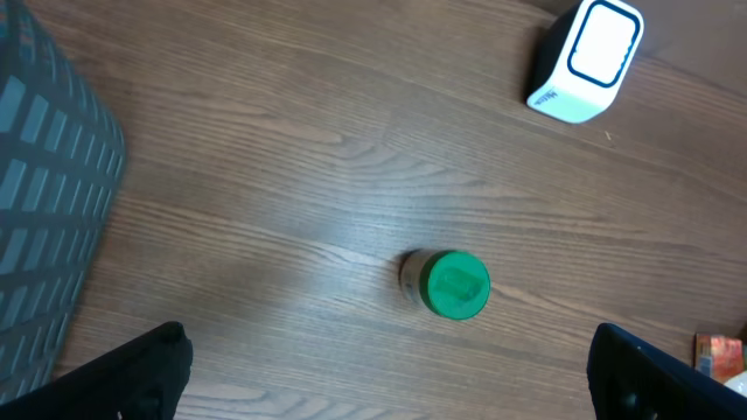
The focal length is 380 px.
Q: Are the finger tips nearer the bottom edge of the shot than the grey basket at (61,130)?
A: yes
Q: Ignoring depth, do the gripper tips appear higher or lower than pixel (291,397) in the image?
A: higher
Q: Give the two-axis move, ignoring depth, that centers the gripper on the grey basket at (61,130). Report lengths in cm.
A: 18.9 to the left and 1.7 up
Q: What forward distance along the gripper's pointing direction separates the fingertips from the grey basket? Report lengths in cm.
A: 15.2
